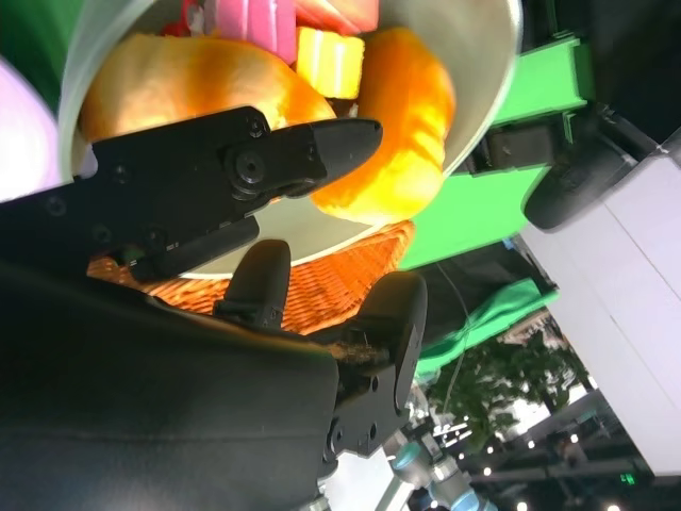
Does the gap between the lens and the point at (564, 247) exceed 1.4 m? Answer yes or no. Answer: yes
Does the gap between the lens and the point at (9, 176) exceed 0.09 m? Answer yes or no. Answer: yes
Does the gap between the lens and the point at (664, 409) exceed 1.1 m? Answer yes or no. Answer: yes
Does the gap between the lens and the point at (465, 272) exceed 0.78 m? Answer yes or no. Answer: yes
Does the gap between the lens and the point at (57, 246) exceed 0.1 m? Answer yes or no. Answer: no
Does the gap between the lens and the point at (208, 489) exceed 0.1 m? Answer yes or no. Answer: no
